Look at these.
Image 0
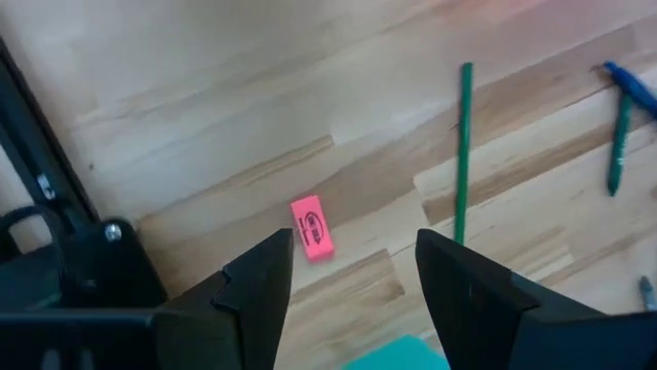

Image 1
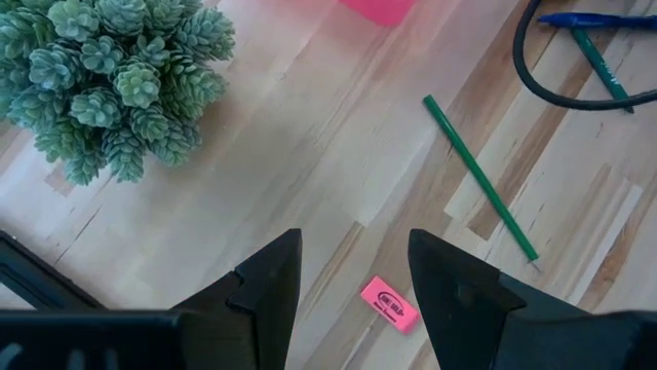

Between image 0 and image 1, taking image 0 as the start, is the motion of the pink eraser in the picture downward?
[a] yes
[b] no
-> [a] yes
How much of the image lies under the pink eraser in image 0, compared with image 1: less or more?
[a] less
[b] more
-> [b] more
